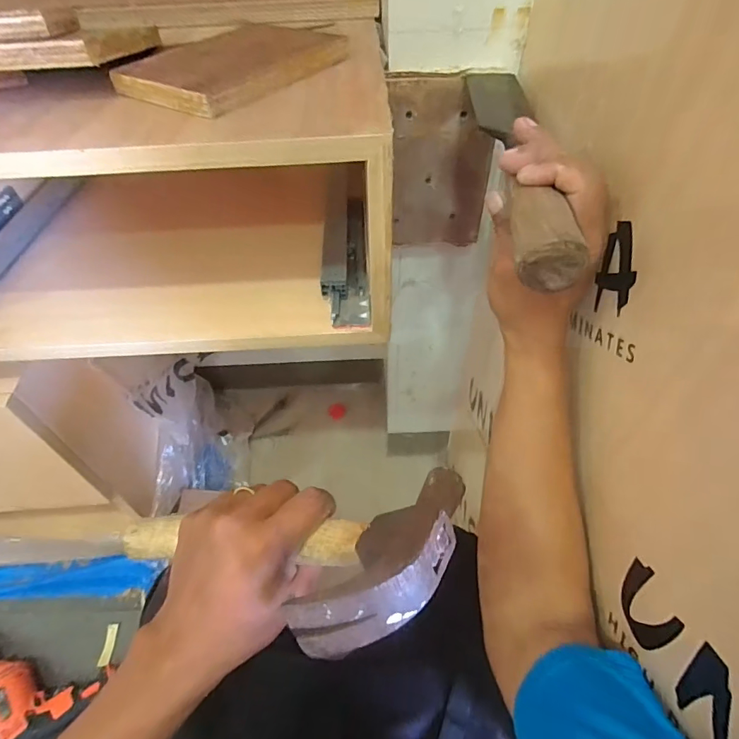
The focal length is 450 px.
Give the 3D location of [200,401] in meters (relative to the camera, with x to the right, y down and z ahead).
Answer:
(-0.426, 0.081, 1.121)

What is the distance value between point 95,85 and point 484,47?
37.8 centimetres

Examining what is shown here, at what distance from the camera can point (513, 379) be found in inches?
13.55

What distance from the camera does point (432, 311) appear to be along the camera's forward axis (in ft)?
2.374

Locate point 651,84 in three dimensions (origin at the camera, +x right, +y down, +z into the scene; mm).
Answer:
(261, -264, 413)

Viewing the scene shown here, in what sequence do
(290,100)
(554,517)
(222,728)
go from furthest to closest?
(222,728)
(290,100)
(554,517)

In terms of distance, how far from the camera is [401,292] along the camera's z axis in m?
0.702

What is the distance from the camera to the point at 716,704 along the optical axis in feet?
0.741

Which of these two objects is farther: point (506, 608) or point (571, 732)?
point (506, 608)

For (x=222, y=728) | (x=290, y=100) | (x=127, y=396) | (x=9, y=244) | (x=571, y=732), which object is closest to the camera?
(x=571, y=732)

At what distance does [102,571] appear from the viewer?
3.011 ft

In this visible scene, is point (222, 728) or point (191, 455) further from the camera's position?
point (191, 455)

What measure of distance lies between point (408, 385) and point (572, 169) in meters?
0.636

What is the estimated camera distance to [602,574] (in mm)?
338

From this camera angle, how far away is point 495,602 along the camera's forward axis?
357mm

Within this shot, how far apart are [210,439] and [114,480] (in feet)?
1.118

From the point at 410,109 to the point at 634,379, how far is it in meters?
0.371

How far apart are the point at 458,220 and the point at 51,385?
587mm

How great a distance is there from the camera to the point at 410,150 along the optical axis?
1.713 feet

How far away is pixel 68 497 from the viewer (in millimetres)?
1159

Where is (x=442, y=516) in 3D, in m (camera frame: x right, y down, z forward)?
(0.041, 0.083, 0.251)

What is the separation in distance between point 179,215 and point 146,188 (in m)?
0.052

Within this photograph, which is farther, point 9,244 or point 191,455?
point 191,455
